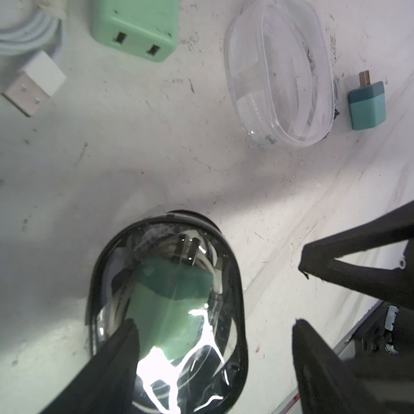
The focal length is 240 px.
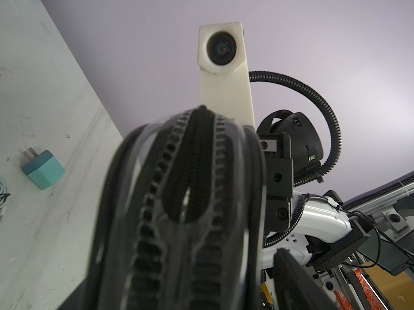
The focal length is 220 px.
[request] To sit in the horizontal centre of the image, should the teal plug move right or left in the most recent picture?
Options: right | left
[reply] right
